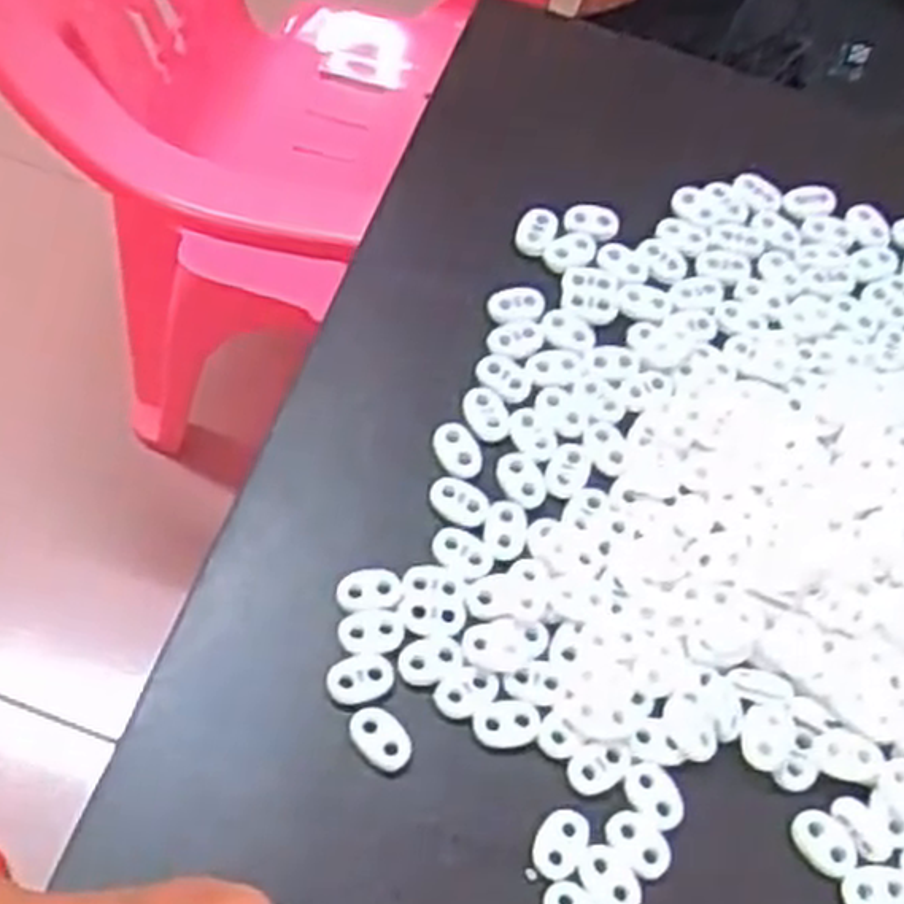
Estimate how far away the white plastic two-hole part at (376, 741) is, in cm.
39.8
